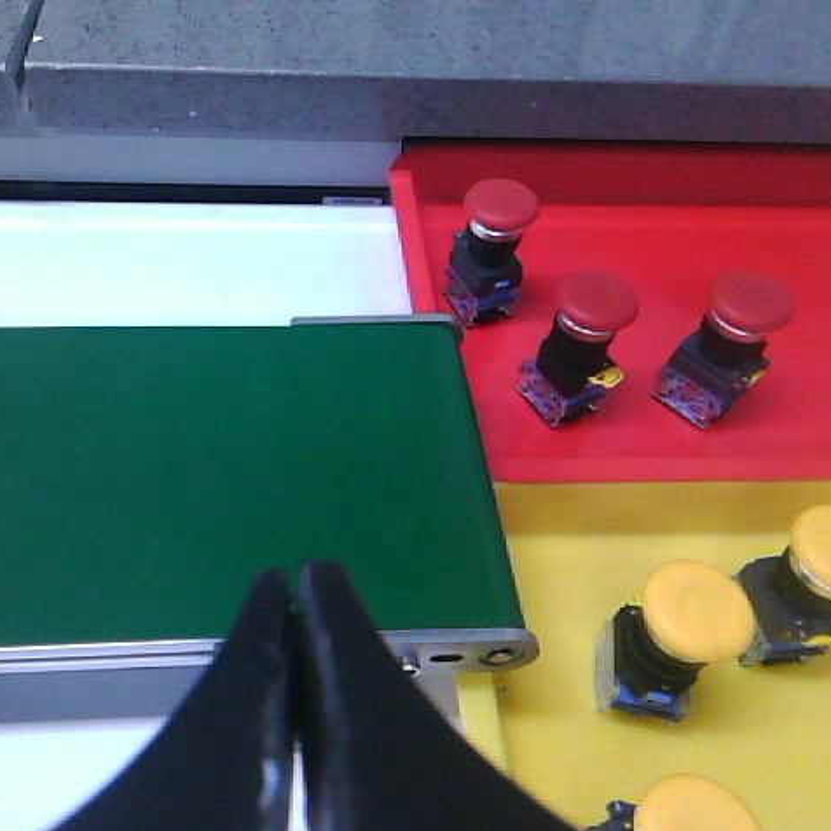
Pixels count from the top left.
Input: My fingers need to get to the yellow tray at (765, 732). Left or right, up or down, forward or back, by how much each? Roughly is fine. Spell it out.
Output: Eighteen centimetres right / eighteen centimetres down / eighteen centimetres forward
